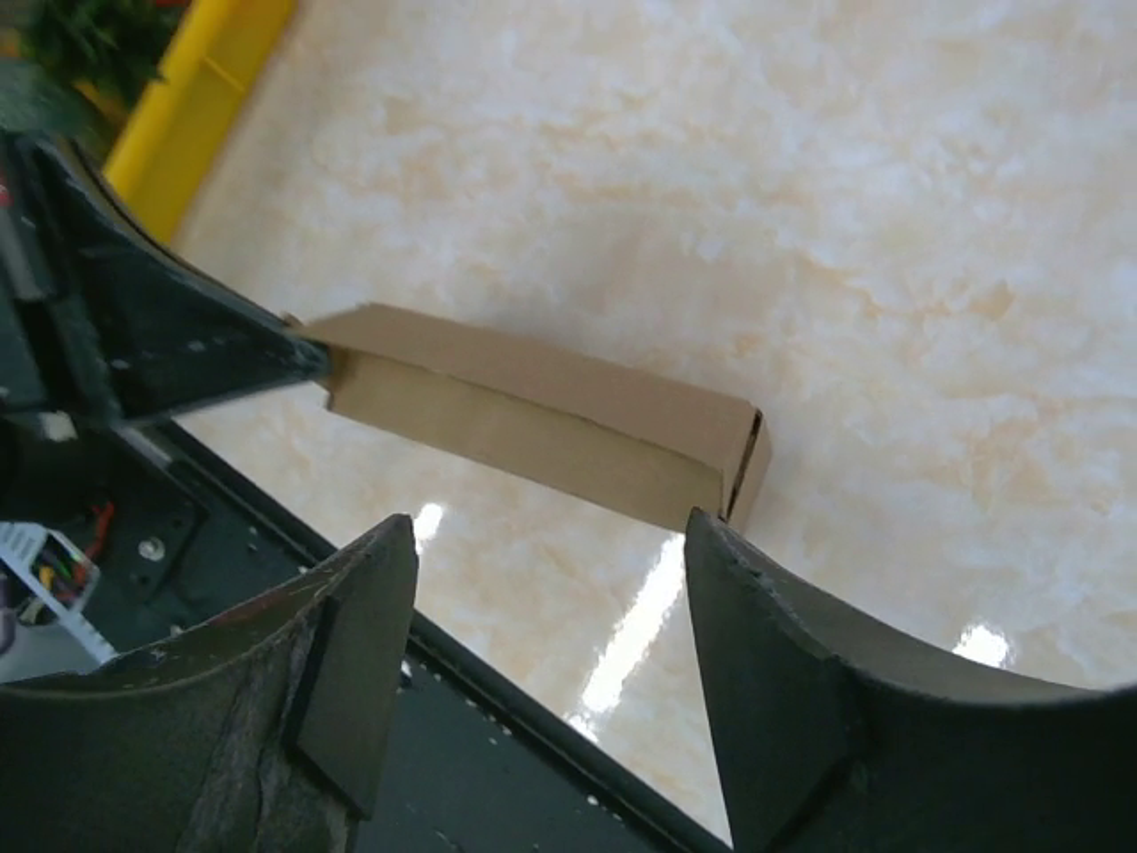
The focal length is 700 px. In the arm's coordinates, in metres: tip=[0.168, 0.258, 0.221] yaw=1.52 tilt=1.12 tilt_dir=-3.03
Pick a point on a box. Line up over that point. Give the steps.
Box: at (645, 445)
Spot straight below the gripper: (684, 563)
Gap right in the image ~ 0.002 m
Gap up in the image ~ 0.037 m
Image right, in the arm's axes = (cos(yaw), sin(yaw)) = (cos(1.52), sin(1.52)) = (0.051, 0.999)
Image up, in the arm's axes = (-sin(yaw), cos(yaw)) = (-0.999, 0.051)
Move = gap right * image right + gap up * image up = 0.002 * (0.051, 0.999) + 0.037 * (-0.999, 0.051) = (-0.037, 0.004) m
Goal = tip + move = (0.168, 0.258) + (-0.037, 0.004) = (0.131, 0.262) m
Distance to move = sqrt((-0.037)**2 + 0.004**2) = 0.037 m
Lined up before moving (within 0.02 m)? 0.037 >= 0.02, so no
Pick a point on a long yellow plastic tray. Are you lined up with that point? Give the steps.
Long yellow plastic tray: at (174, 132)
Spot straight below the gripper: (684, 563)
Gap right in the image ~ -0.306 m
Gap up in the image ~ 0.266 m
Image right, in the arm's axes = (cos(yaw), sin(yaw)) = (cos(1.52), sin(1.52)) = (0.051, 0.999)
Image up, in the arm's axes = (-sin(yaw), cos(yaw)) = (-0.999, 0.051)
Move = gap right * image right + gap up * image up = -0.306 * (0.051, 0.999) + 0.266 * (-0.999, 0.051) = (-0.281, -0.292) m
Goal = tip + move = (0.168, 0.258) + (-0.281, -0.292) = (-0.113, -0.034) m
Distance to move = sqrt((-0.281)**2 + (-0.292)**2) = 0.405 m
Lined up (within 0.02 m)? 0.405 >= 0.02, so no
